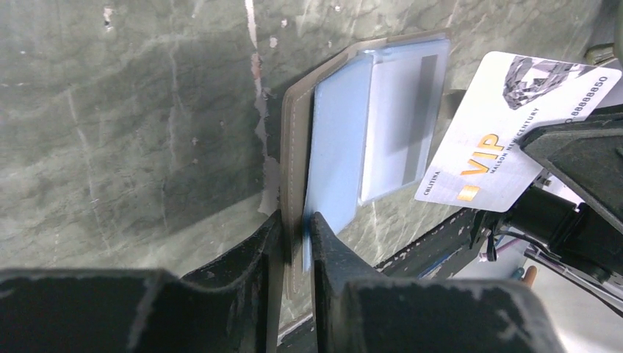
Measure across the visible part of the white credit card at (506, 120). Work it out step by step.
Real size: about 8.7 cm
Edges: (437, 202), (558, 61)
Size in pixels = sqrt((558 - 437)^2 + (202 - 61)^2) = 186 px
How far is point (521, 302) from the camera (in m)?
0.033
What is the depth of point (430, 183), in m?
0.173
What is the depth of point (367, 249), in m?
0.259
